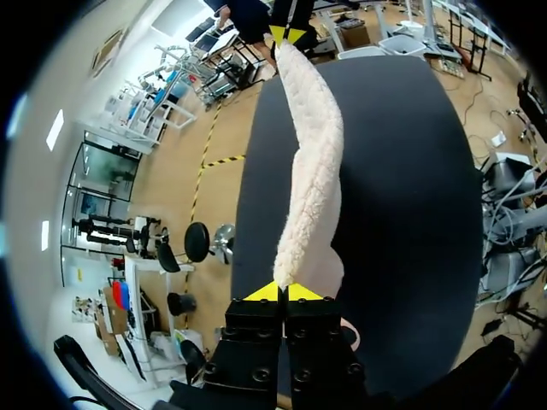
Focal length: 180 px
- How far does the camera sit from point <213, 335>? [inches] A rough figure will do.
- Roughly 53 in.
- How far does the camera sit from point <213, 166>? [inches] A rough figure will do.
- Roughly 70 in.
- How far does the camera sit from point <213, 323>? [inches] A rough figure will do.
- Roughly 54 in.
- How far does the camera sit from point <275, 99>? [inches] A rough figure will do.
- Roughly 22 in.
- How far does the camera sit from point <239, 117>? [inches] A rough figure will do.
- Roughly 69 in.
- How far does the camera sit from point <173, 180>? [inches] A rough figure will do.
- Roughly 86 in.
